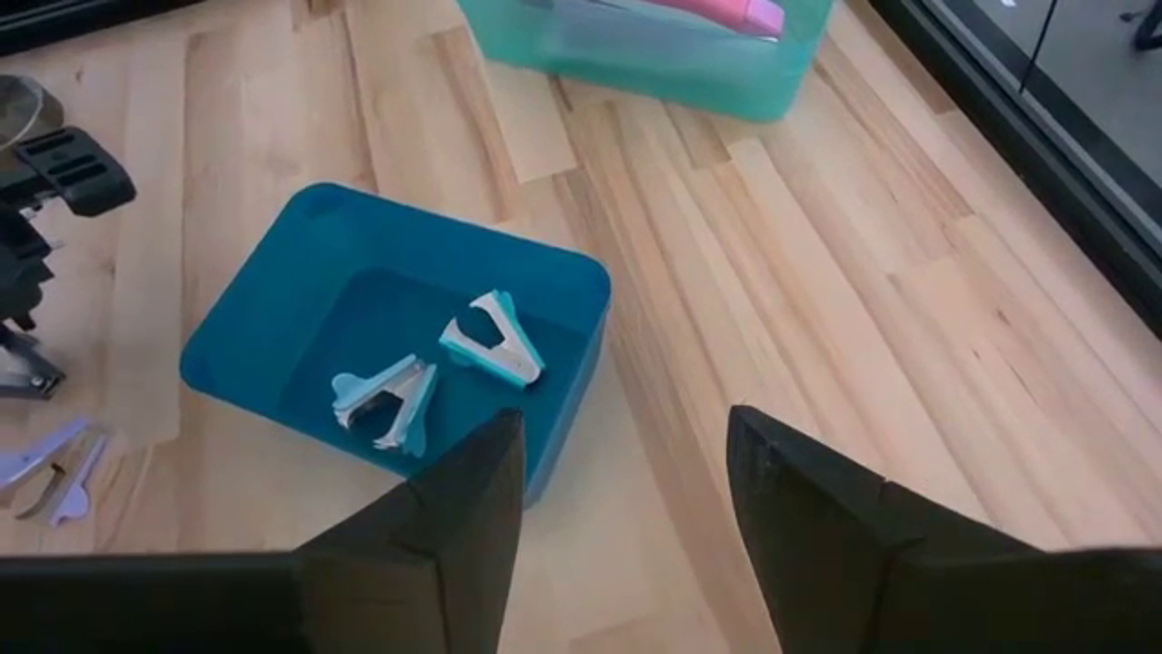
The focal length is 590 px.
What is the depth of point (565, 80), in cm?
43.0
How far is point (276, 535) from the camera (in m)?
0.304
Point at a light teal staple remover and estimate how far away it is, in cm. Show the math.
Location: (514, 362)
Edges: (462, 362), (524, 331)
Span in pixels = sqrt((524 - 462)^2 + (362 - 331)^2) = 69 px
Actual span ≈ 3.7 cm
Depth = focal length * actual span / span in pixels = 590 * 3.7 / 69 = 31.6 cm
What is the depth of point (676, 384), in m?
0.320
